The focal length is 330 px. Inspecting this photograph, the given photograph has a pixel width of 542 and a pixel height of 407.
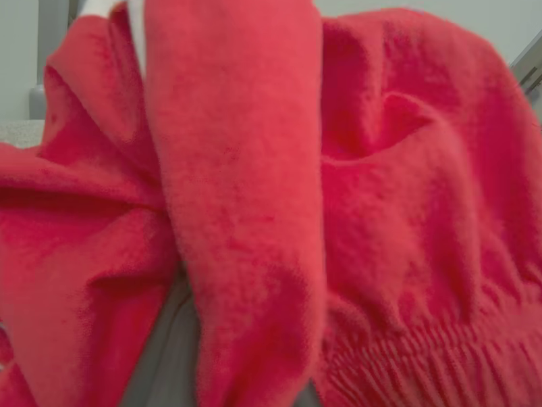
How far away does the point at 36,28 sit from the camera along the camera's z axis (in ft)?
1.144

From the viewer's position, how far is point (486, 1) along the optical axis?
0.689m

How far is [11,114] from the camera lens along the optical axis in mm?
398

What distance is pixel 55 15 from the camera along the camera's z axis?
0.352m

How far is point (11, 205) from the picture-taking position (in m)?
0.081

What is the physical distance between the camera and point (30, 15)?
337mm

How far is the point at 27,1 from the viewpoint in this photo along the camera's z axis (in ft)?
1.073

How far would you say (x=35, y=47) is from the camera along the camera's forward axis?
0.362m
